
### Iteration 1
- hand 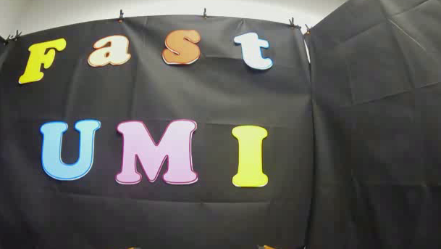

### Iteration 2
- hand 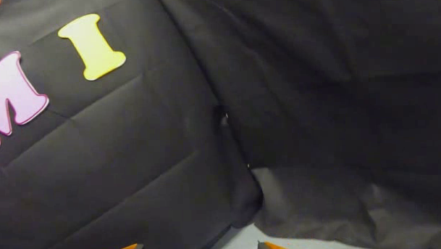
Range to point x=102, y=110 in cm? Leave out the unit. 72.5
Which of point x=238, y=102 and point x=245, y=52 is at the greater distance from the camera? point x=238, y=102
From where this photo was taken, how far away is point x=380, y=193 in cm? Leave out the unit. 58.9
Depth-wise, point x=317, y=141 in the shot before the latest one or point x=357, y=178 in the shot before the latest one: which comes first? point x=357, y=178 in the shot before the latest one
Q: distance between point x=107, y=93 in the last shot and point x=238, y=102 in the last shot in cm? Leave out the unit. 47.2
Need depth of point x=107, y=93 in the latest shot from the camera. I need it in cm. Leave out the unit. 73.6
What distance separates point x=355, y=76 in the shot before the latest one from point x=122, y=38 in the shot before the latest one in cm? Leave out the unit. 117.9
